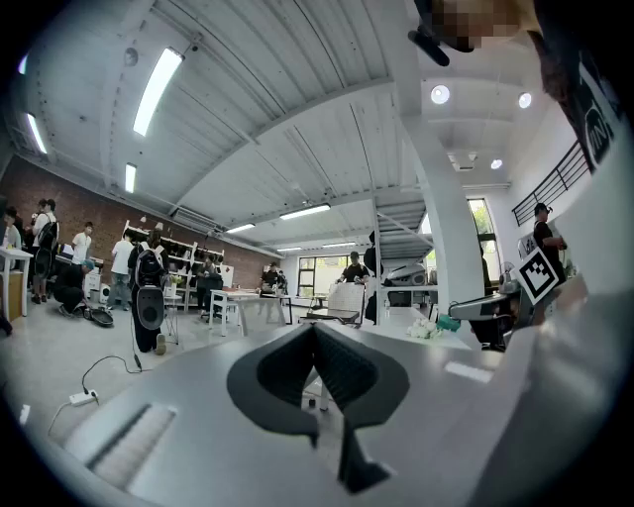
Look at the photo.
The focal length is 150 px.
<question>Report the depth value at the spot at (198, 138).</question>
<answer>160.8 centimetres</answer>
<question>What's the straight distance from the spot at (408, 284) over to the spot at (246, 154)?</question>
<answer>300.2 centimetres</answer>
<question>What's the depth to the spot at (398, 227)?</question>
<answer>203.5 centimetres</answer>
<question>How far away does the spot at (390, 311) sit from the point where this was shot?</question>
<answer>231.9 centimetres</answer>
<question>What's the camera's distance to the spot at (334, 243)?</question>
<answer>537.8 centimetres</answer>
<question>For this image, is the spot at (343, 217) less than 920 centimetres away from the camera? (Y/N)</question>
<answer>Y</answer>
